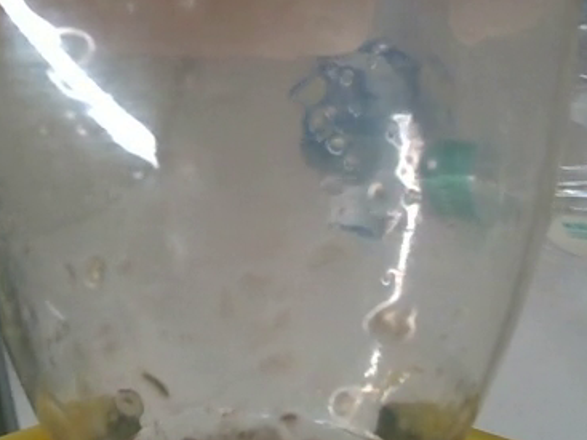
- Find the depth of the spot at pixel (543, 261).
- About 27.1 cm
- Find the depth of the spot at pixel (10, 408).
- About 40.2 cm
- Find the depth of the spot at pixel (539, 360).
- About 25.2 cm
